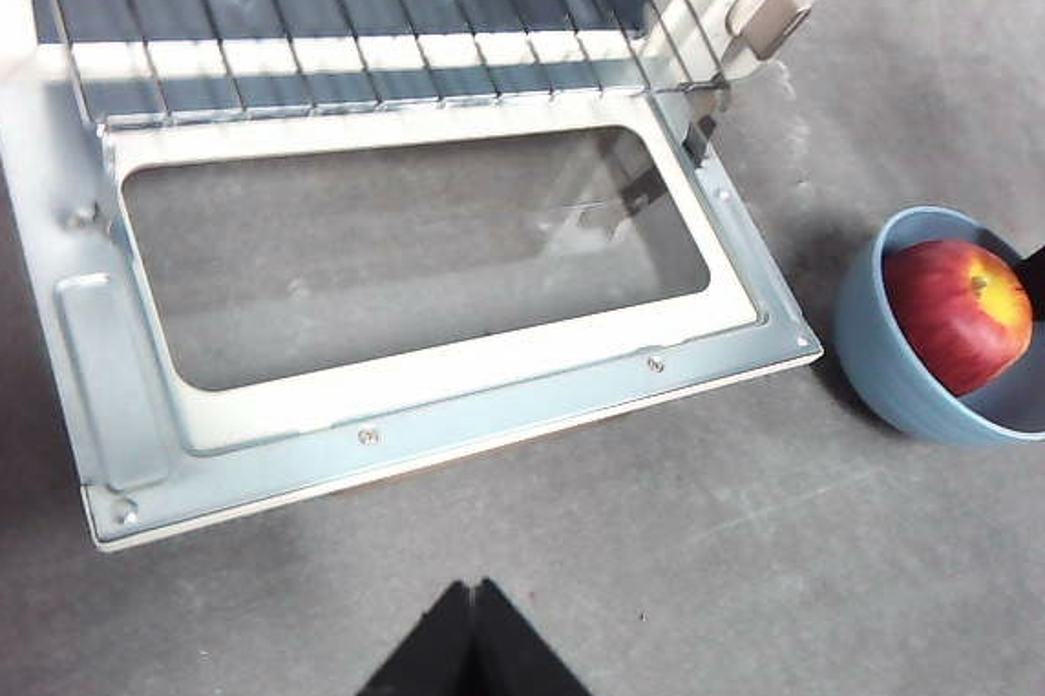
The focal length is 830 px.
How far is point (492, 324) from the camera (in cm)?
36.2
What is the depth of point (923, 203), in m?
0.50
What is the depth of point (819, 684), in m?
0.35
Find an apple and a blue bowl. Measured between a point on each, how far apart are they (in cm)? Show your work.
Apple: pixel (961, 309), depth ≈ 37.0 cm
Blue bowl: pixel (885, 369), depth ≈ 37.0 cm
Offset in the image plane ≈ 4.3 cm
Depth offset = 37.0 − 37.0 = 0.0 cm
Total distance = √(offset in the image plane² + depth offset²) = √(4.3² + 0.0²) = 4.3 cm
